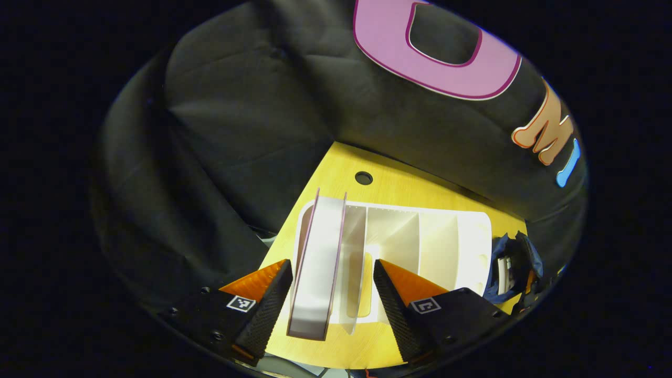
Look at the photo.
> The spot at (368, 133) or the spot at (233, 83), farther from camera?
The spot at (368, 133), by depth.
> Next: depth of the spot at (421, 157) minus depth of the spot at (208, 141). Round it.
Roughly 5 inches farther from the camera.
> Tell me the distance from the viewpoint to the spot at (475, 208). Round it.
Approximately 18 inches.
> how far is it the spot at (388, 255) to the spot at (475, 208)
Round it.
Best guess: 18 inches.
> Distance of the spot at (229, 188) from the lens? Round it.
Roughly 17 inches.
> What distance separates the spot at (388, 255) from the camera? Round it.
It's roughly 11 inches from the lens.
